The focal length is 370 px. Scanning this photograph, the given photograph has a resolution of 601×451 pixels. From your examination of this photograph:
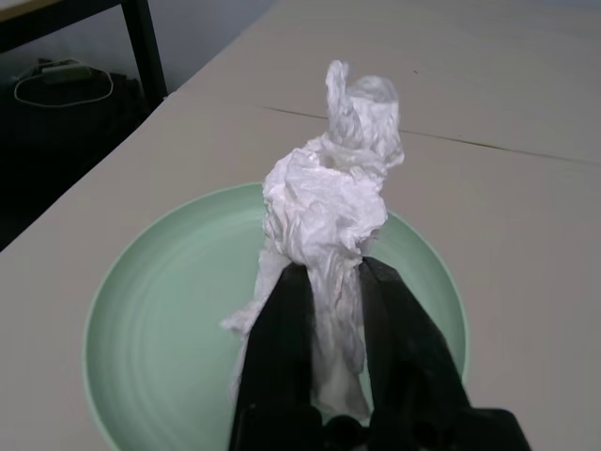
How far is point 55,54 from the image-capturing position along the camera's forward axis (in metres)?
1.700

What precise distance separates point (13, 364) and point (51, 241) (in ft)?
0.297

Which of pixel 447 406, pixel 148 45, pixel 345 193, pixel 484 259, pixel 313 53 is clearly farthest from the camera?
pixel 148 45

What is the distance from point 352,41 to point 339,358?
555 millimetres

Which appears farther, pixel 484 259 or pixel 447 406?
pixel 484 259

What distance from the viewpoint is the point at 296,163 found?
0.128m

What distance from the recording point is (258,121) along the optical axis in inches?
14.85

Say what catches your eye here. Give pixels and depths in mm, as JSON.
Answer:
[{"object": "crumpled white tissue", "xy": [328, 206], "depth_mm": 118}, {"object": "pale green plate", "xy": [161, 319], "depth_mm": 197}]

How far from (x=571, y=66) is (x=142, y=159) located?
0.584 metres

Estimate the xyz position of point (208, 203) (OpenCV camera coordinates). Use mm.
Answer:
(-62, -16, 247)

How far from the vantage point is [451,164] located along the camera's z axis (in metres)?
0.335

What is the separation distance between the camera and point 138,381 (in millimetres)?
171

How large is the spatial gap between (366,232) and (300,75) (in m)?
0.398

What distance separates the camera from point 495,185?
0.315m

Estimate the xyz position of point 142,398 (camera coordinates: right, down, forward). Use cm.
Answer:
(-7.4, 8.0, 16.9)

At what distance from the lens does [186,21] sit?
1.365 meters

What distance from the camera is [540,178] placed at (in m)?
0.325

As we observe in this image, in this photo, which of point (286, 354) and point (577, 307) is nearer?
point (286, 354)
